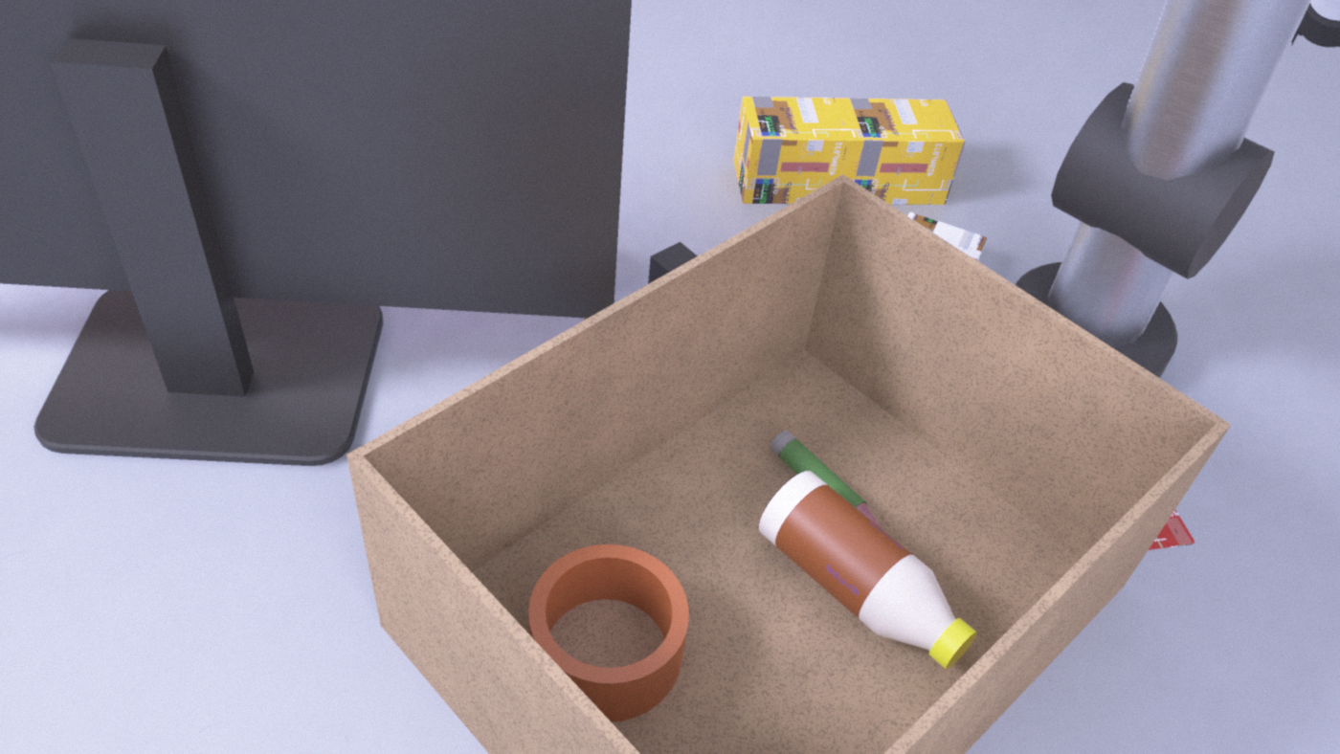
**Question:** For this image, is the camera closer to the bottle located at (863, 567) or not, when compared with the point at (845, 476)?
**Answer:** Yes.

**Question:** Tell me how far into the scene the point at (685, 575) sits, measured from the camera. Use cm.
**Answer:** Approximately 76.0cm.

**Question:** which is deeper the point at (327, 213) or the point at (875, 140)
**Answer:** The point at (875, 140).

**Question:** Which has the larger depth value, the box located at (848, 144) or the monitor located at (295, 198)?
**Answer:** The box.

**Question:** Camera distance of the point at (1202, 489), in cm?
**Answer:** Approximately 85.1cm.

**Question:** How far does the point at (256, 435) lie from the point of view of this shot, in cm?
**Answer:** Approximately 80.3cm.

